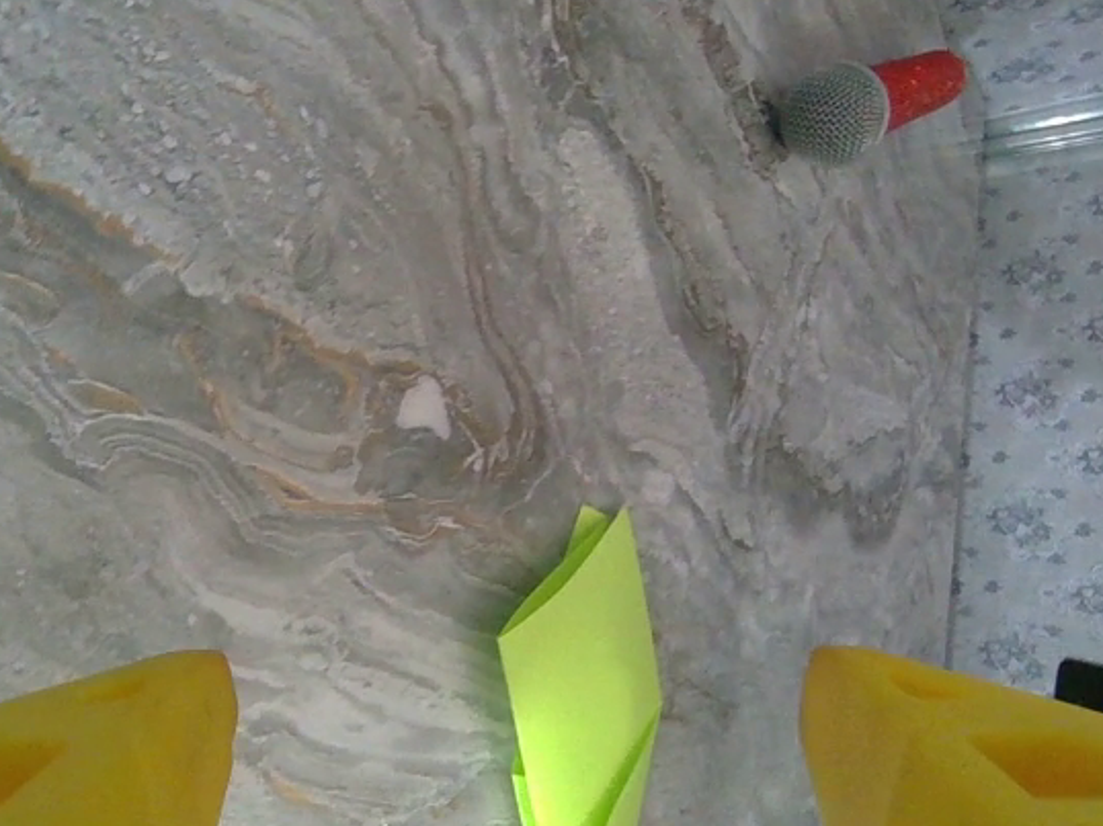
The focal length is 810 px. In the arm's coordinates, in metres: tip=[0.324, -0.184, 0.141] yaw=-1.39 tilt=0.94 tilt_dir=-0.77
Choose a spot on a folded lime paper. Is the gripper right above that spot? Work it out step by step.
Folded lime paper: at (581, 710)
Going straight down, the gripper lands at: (96, 565)
Error right in the image: about 0.161 m
Error up in the image: about -0.071 m
Image right, in the arm's axes = (cos(yaw), sin(yaw)) = (cos(-1.39), sin(-1.39)) = (0.180, -0.984)
Image up, in the arm's axes = (-sin(yaw), cos(yaw)) = (0.984, 0.180)
Move = error right * image right + error up * image up = 0.161 * (0.180, -0.984) + (-0.071) * (0.984, 0.180) = (-0.041, -0.171) m
Target = tip + move = (0.324, -0.184) + (-0.041, -0.171) = (0.283, -0.355) m
Length of the move = sqrt((-0.041)^2 + (-0.171)^2) = 0.176 m
Lined up (within 0.02 m)? 0.176 >= 0.02, so no
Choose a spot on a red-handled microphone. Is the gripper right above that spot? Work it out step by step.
Red-handled microphone: at (864, 101)
Going straight down, the gripper lands at: (96, 565)
Error right in the image: about 0.333 m
Error up in the image: about 0.188 m
Image right, in the arm's axes = (cos(yaw), sin(yaw)) = (cos(-1.39), sin(-1.39)) = (0.180, -0.984)
Image up, in the arm's axes = (-sin(yaw), cos(yaw)) = (0.984, 0.180)
Move = error right * image right + error up * image up = 0.333 * (0.180, -0.984) + 0.188 * (0.984, 0.180) = (0.245, -0.294) m
Target = tip + move = (0.324, -0.184) + (0.245, -0.294) = (0.569, -0.478) m
Length of the move = sqrt(0.245^2 + (-0.294)^2) = 0.383 m
Lined up (within 0.02 m)? 0.383 >= 0.02, so no
